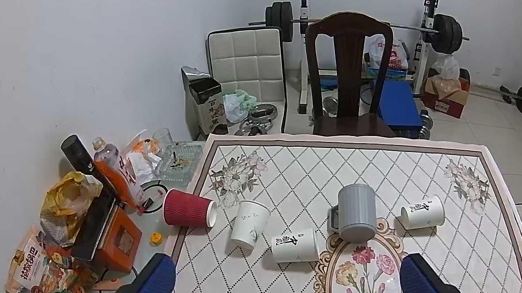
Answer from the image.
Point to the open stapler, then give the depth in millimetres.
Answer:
I can't spot any open stapler.
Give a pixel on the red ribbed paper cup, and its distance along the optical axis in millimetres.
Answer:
(188,208), 578 mm
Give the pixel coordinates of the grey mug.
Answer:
(356,213)
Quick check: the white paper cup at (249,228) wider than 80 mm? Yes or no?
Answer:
no
